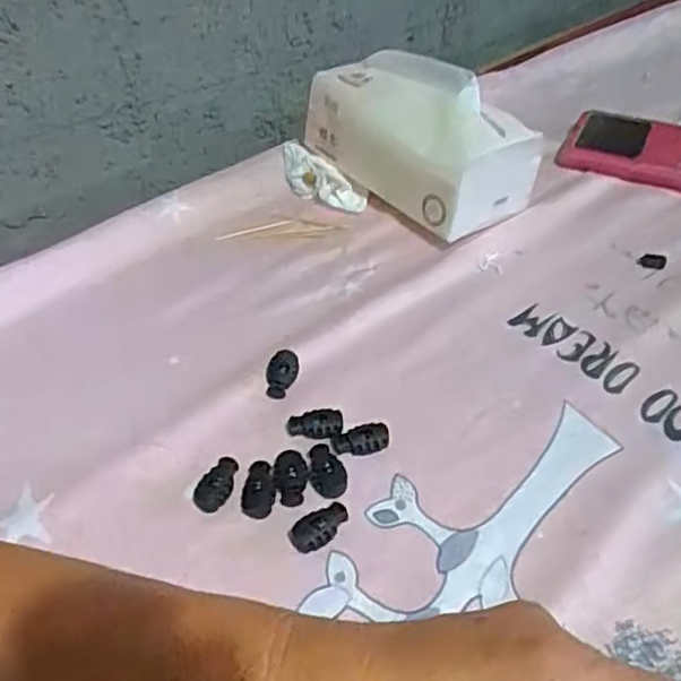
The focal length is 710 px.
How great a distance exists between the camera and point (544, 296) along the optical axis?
0.452m

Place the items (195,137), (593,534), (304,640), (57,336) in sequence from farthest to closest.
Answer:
(195,137) > (57,336) > (593,534) > (304,640)

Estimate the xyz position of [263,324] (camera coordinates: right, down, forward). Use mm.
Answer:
(-49, -10, 448)

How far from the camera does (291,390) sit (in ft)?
1.313

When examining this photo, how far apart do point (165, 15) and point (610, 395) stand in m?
0.604

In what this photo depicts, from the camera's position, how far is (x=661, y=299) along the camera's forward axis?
45.1 cm

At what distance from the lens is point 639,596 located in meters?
0.313

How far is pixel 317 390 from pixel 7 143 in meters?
0.514

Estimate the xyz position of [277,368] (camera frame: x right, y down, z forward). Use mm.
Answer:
(-36, 16, 405)

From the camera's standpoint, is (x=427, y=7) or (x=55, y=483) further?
(x=427, y=7)

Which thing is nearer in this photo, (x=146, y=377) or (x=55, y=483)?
(x=55, y=483)

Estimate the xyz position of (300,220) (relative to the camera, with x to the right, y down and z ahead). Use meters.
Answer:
(-0.030, -0.089, 0.524)

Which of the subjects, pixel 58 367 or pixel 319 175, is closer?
pixel 58 367

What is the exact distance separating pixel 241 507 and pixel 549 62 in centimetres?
54.0

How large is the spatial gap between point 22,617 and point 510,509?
0.720ft

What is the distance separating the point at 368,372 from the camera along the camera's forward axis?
0.409 metres

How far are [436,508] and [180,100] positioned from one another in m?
0.618

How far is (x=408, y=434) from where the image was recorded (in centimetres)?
37.8

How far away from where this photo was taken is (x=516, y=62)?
694mm

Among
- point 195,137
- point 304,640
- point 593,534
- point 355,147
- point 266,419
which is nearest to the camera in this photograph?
point 304,640

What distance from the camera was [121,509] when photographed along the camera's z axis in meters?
0.354

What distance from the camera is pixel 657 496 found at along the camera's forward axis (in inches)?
13.71

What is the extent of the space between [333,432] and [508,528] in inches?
3.97
